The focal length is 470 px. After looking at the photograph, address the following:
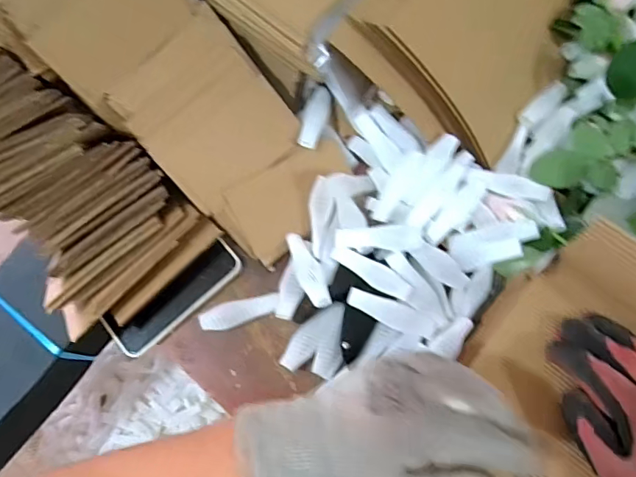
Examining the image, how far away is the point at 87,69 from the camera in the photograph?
48.0 centimetres

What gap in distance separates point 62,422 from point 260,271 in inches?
37.83

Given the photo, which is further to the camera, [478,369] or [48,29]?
[48,29]

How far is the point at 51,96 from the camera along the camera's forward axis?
0.533m

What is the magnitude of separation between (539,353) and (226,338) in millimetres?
302

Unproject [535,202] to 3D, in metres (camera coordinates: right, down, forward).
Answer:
(0.228, -0.037, 0.495)

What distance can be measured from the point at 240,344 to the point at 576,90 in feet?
1.595

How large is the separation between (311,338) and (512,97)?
1.156ft

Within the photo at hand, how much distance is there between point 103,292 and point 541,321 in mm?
407

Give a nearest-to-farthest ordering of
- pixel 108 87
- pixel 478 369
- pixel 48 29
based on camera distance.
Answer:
pixel 478 369
pixel 48 29
pixel 108 87

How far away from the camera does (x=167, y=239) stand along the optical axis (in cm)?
48.6

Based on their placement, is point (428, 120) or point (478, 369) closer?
point (478, 369)

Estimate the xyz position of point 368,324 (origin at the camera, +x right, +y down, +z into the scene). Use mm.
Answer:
(51, 87, 477)

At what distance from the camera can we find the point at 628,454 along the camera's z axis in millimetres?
296

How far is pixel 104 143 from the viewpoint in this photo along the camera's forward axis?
0.498m

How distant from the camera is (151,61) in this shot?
19.77 inches

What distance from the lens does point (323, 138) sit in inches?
20.65

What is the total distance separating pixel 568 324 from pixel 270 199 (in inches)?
12.07

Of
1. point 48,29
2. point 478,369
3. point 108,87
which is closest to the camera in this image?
point 478,369

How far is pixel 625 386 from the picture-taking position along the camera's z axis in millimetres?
302

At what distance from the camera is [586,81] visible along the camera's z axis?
553mm

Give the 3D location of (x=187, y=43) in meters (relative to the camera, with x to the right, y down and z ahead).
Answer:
(-0.140, -0.209, 0.505)

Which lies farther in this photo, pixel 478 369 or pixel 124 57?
pixel 124 57
